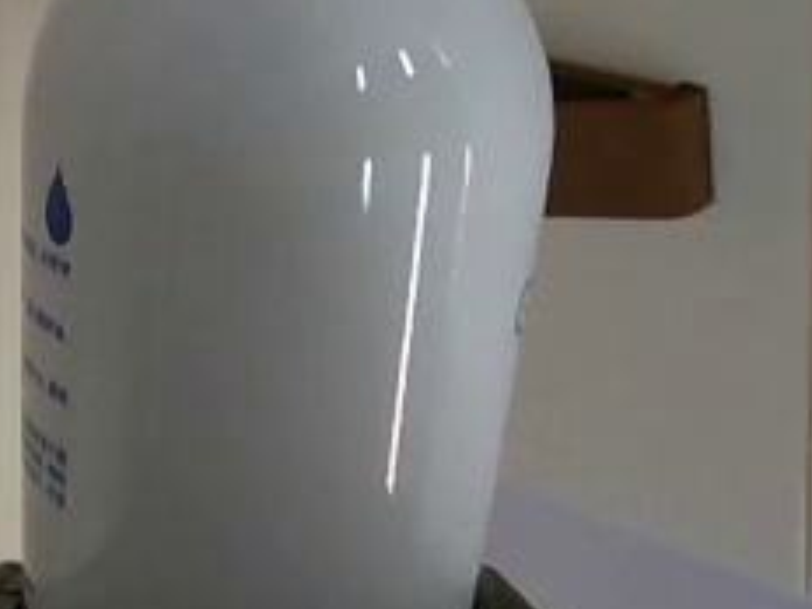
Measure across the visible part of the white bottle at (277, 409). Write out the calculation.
Real span ~ 4.0 cm
Opposite edges: (25, 408), (501, 410)
Span in pixels = sqrt((501 - 25)**2 + (410 - 408)**2) = 476 px
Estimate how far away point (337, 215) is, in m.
0.100
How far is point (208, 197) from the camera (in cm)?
9.9
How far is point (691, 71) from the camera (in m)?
0.156
